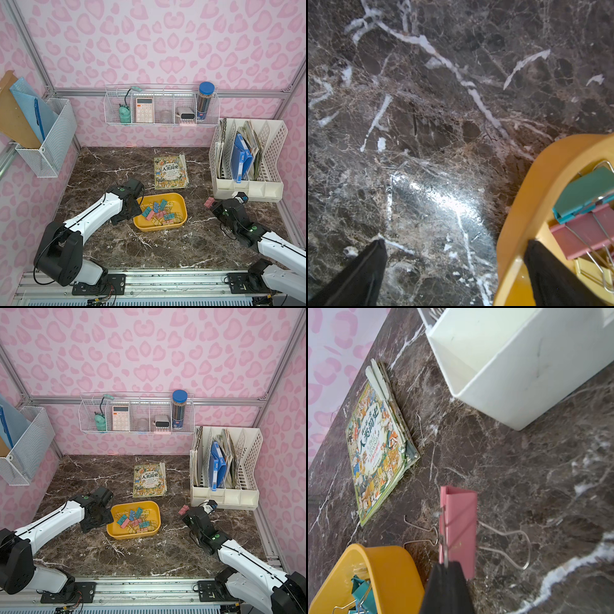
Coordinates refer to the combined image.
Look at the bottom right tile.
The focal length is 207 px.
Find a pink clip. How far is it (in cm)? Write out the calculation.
Pixel: (458, 523)
Endpoints: (439, 531), (476, 533)
Size in the image = √((476 - 439)² + (533 - 531)²) = 37 px
Physical size ≈ 1.7 cm
Distance = focal length · physical size / size in the image = 207 · 1.7 / 37 = 9.5 cm
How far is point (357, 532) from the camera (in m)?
0.39
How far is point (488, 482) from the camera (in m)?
0.21
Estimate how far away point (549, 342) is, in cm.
11.5
